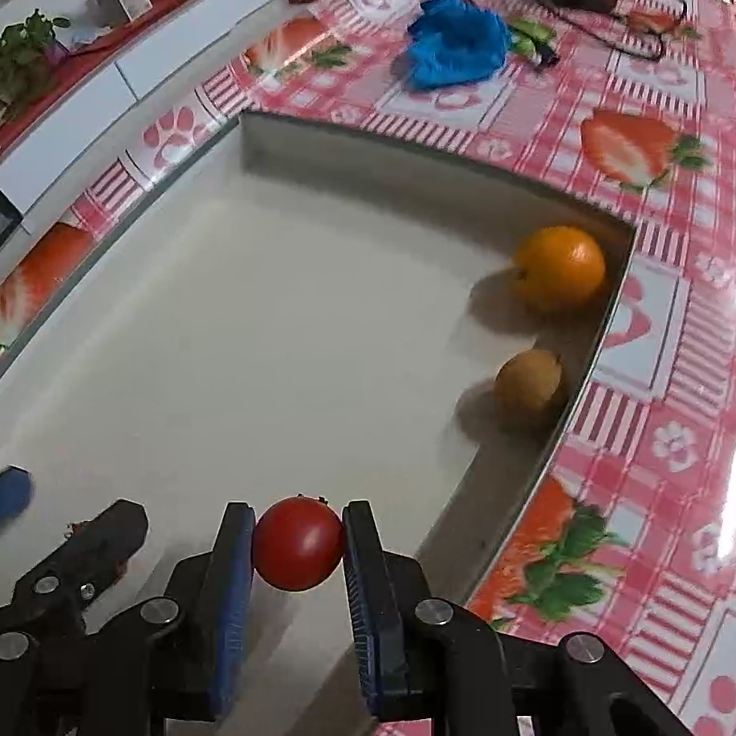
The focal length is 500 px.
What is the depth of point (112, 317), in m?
0.235
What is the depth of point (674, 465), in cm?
13.5
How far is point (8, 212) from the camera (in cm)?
122.3
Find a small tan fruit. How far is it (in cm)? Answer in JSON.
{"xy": [532, 382], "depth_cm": 14.0}
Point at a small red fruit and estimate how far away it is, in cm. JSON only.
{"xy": [300, 530], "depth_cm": 10.9}
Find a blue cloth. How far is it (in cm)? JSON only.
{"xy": [461, 42], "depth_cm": 26.4}
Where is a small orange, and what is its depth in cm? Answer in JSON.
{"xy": [559, 259], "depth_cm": 15.1}
